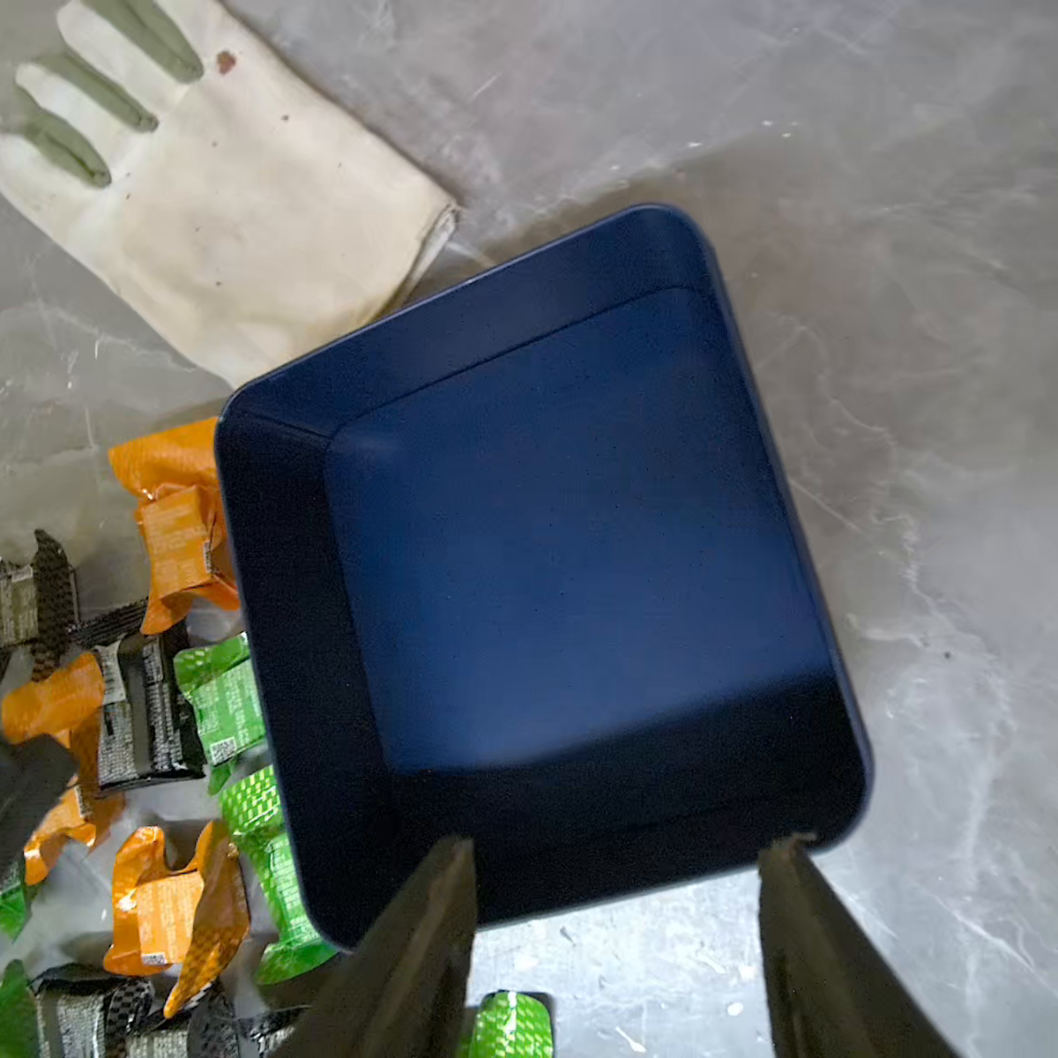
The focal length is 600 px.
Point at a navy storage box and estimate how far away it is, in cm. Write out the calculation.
Position in the image: (549, 663)
Endpoints: (255, 672), (790, 506)
Apparent span = sqrt((790 - 255)**2 + (672 - 506)**2) = 560 px
Real span ~ 20.5 cm
Distance from the camera = focal length * real span / apparent span = 600 * 20.5 / 560 = 22.0 cm
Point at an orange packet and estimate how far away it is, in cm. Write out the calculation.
Position in the image: (179, 912)
Endpoints: (113, 909), (249, 925)
Apparent span = sqrt((249 - 113)**2 + (925 - 909)**2) = 137 px
Real span ~ 6.2 cm
Distance from the camera = focal length * real span / apparent span = 600 * 6.2 / 137 = 27.2 cm
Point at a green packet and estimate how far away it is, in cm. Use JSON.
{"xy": [249, 802], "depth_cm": 26.0}
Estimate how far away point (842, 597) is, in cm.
21.9
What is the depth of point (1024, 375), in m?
0.21
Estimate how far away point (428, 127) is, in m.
0.28
